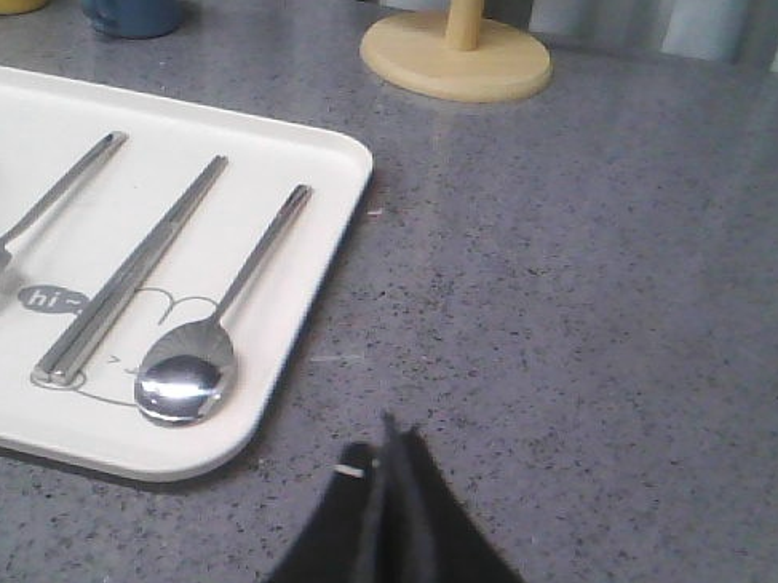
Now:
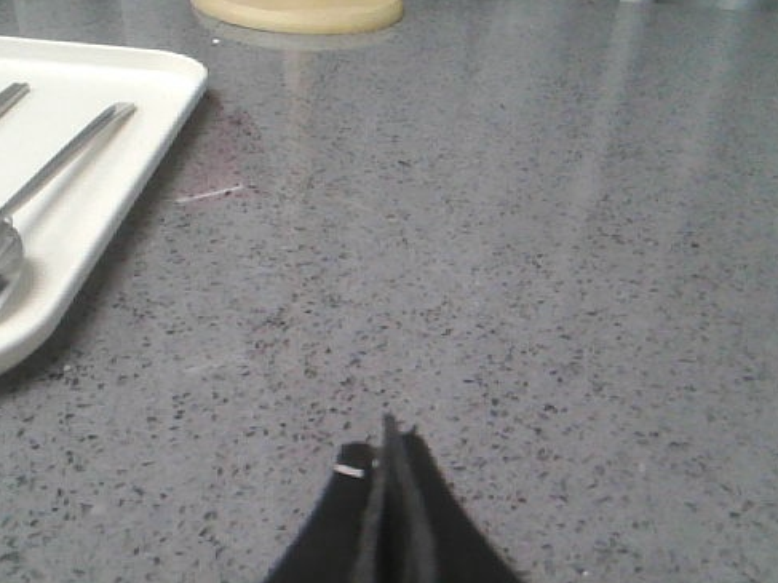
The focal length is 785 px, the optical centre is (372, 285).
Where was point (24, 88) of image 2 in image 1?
[224, 161]
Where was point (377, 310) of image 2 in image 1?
[495, 435]
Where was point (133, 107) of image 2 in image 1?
[311, 191]
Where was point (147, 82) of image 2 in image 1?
[323, 162]
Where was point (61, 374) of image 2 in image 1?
[257, 466]
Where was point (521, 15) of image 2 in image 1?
[667, 84]
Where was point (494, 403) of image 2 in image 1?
[578, 542]
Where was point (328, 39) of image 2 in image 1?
[479, 108]
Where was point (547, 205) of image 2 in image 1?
[653, 335]
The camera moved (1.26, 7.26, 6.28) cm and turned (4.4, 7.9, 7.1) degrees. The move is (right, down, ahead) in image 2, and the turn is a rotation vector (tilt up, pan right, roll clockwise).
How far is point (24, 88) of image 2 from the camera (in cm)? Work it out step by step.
Same point in image 1: (224, 161)
Lens distortion: small
With the camera's turn undone = (224, 161) rotated by (-4.4, -7.9, -7.1) degrees = (99, 245)
Shift in y = 245 - 88 = 157 px
Pixels from centre = 245 - 285 = -40 px
Depth = (focal length * move down - pixels from centre * move ahead) / shift = (785 * 7.26 - (-40) * 6.28) / 157 = (5699.1 - (-251.2)) / 157 = 5950.3 / 157 = 37.9 cm
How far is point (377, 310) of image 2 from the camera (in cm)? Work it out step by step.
Same point in image 1: (495, 435)
Lens distortion: small
With the camera's turn undone = (495, 435) rotated by (-4.4, -7.9, -7.1) degrees = (408, 486)
Shift in y = 486 - 310 = 176 px
Pixels from centre = 486 - 285 = 201 px
Depth = (focal length * move down - pixels from centre * move ahead) / shift = (785 * 7.26 - 201 * 6.28) / 176 = (5699.1 - 1262.28) / 176 = 4436.82 / 176 = 25.2 cm
